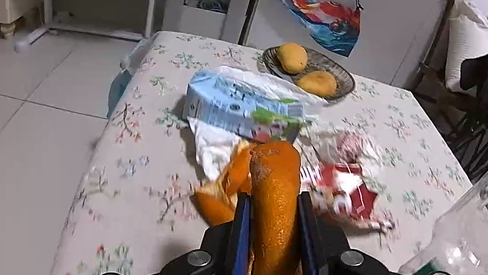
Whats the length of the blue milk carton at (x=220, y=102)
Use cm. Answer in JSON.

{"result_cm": 11.8}

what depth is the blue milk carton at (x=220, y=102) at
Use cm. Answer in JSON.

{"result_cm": 28.6}

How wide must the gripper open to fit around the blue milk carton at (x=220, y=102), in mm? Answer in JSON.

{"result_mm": 51}

